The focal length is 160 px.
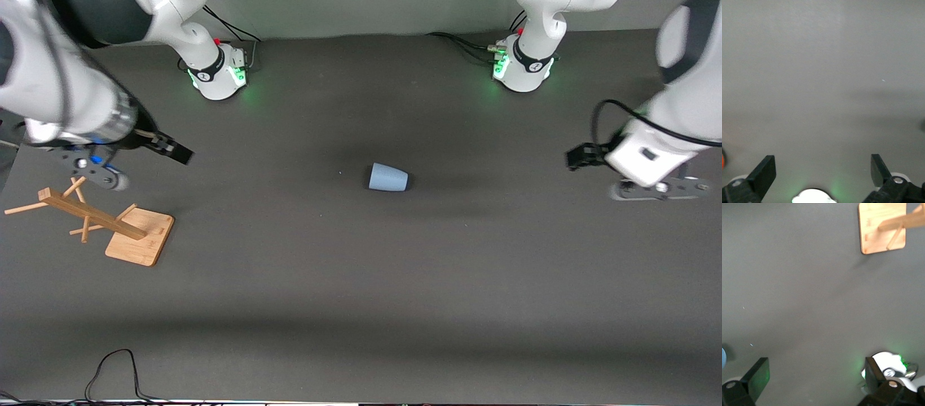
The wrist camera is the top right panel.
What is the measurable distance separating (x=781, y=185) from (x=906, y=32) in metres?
0.728

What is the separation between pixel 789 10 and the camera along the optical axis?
48.4cm

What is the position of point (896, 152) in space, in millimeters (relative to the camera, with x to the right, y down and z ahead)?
(262, 185, 569)

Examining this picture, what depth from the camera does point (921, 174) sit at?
1.901 feet

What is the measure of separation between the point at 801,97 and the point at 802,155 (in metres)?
0.232

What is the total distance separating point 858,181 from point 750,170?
1.457 ft

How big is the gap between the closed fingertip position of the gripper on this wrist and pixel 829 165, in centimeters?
49.7

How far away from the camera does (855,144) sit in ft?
1.912

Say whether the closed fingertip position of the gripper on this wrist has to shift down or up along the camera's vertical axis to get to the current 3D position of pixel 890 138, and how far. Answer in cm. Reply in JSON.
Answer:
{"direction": "down", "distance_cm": 6.5}

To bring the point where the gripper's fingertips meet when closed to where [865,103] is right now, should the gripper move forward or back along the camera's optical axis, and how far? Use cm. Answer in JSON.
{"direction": "forward", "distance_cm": 36.8}

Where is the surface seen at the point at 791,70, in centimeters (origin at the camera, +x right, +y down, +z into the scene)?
(-10.2, -10.0, 53.6)

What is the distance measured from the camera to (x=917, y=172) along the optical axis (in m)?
0.579

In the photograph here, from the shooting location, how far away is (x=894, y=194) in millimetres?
90

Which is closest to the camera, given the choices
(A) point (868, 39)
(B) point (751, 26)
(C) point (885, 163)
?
(A) point (868, 39)

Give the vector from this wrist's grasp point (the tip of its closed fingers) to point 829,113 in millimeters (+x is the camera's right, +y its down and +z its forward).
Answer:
(20, -21, 398)

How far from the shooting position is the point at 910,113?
52.0 centimetres

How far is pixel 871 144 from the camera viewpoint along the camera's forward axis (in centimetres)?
57.4

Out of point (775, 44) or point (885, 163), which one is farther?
point (885, 163)

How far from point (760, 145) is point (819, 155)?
23.3 cm

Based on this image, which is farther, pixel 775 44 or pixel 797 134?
pixel 797 134

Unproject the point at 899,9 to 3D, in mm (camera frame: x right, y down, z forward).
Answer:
(209, -254, 438)

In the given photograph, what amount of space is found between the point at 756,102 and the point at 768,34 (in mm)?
231

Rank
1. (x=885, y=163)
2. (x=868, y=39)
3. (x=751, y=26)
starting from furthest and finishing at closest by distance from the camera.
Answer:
(x=885, y=163), (x=751, y=26), (x=868, y=39)

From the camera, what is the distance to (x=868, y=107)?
0.534 m

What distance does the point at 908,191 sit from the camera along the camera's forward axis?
0.095 metres

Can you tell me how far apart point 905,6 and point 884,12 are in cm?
5.5
